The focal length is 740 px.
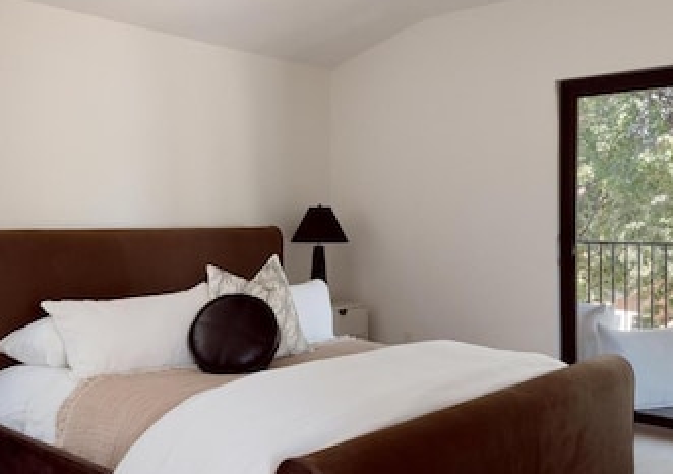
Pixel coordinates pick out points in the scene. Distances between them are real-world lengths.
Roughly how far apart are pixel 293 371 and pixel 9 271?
5.26 ft

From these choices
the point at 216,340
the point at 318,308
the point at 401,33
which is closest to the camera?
the point at 216,340

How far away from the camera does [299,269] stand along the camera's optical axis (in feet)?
17.4

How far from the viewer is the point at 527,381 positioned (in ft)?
9.32

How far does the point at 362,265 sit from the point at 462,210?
918 mm

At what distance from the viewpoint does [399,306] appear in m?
5.17

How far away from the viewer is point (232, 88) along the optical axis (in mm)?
4847

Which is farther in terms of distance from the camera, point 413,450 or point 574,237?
point 574,237

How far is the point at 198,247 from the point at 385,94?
1.80 metres

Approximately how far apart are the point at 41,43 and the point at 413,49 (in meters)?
2.40

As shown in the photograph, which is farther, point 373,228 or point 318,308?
point 373,228

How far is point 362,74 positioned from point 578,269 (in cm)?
206

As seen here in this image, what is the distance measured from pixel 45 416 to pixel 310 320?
147 centimetres

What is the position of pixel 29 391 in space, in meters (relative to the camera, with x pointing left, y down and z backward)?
(1.33, 0.67, -3.18)

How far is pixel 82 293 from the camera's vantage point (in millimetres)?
3756

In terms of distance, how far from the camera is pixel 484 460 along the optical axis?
2.35m

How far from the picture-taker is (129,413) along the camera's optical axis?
2.69 m

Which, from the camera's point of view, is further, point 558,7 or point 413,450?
point 558,7

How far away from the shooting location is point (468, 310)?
4.80m

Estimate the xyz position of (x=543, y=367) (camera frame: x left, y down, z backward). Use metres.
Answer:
(-0.88, 0.56, -3.16)

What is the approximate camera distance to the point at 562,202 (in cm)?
444

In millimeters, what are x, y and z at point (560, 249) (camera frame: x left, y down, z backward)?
(-1337, 75, -4450)

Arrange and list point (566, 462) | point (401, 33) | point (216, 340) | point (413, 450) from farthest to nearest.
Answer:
point (401, 33), point (216, 340), point (566, 462), point (413, 450)
